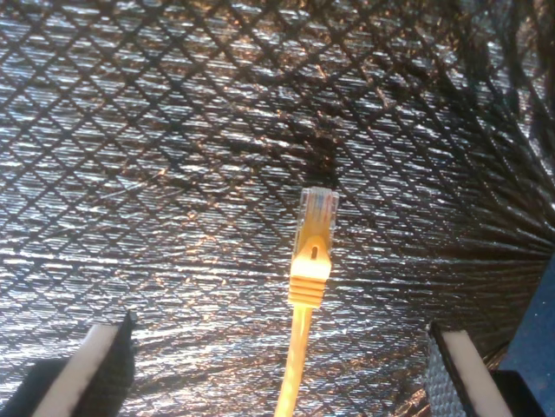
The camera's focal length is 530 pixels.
What distance separates the black quilted mat at (174, 175) from the camera? Use a full sentence. Answer: From the lens, the black quilted mat at (174, 175) is about 167 millimetres away.
Give me the direct distance from point (498, 102) to the black quilted mat at (174, 175). Use a full sentence. Answer: A string stretched from point (498, 102) to the black quilted mat at (174, 175) would measure 101 millimetres.
Please determine whether point (287, 305) is closer to the camera than point (498, 102). Write 1 for yes and 0 for no. Answer: 0
depth of point (463, 141)
Use a full sentence. Answer: Point (463, 141) sits 164 millimetres from the camera.
What's the depth of point (507, 195) in this frame? Use a full sentence. Answer: Point (507, 195) has a depth from the camera of 175 millimetres.
